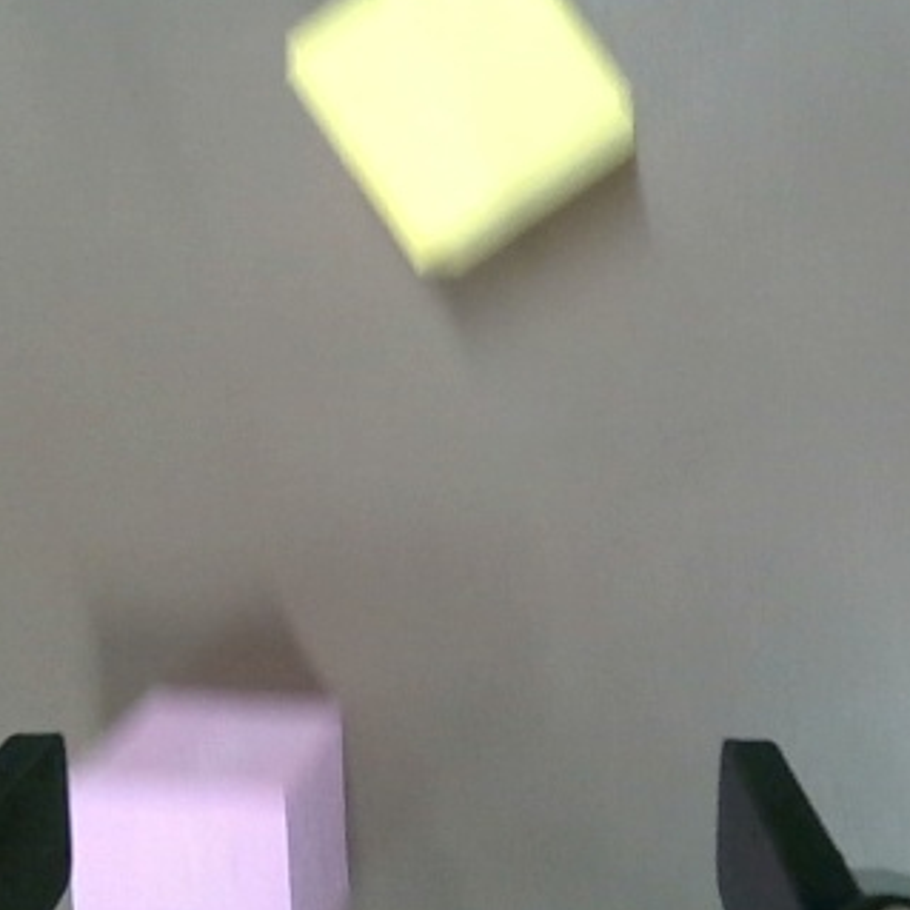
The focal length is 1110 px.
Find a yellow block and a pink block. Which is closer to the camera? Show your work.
Yellow block: pixel (460, 115), depth ≈ 26.5 cm
Pink block: pixel (215, 851), depth ≈ 29.4 cm
Depths: 26.5 < 29.4
Answer: yellow block
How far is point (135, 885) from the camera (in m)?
0.298
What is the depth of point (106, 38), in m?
0.339
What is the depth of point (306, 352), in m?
0.339
